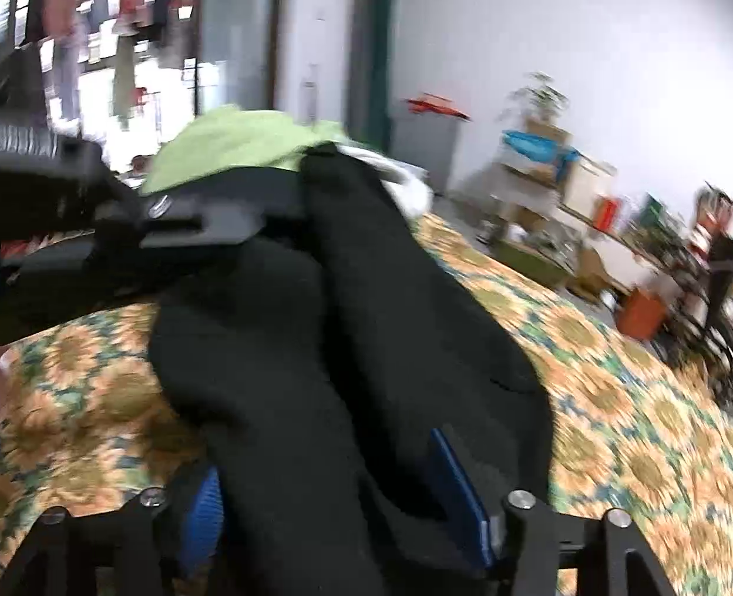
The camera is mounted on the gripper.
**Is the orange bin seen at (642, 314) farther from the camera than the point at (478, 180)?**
Nope.

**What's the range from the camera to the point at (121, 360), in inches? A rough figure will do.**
About 8 in.

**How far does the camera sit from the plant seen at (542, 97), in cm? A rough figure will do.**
About 181 cm.

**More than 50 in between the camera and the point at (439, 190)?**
Yep.

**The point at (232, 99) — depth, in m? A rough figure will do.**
About 2.07 m.

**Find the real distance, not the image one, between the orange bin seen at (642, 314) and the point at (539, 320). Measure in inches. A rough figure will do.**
About 68 in.

